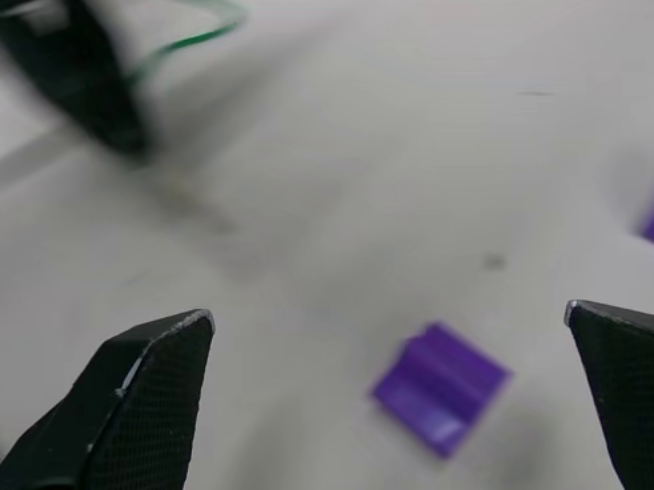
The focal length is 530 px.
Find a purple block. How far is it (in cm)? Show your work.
Position in the image: (440, 386)
Opposite edges: (408, 427), (469, 345)
Size in the image = √((469 - 408)² + (427 - 345)²) = 102 px
True size ≈ 3.2 cm
Distance = focal length × true size / size in the image = 530 × 3.2 / 102 = 16.6 cm
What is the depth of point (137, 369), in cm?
6.9
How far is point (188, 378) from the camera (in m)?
0.090
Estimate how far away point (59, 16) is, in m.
0.163
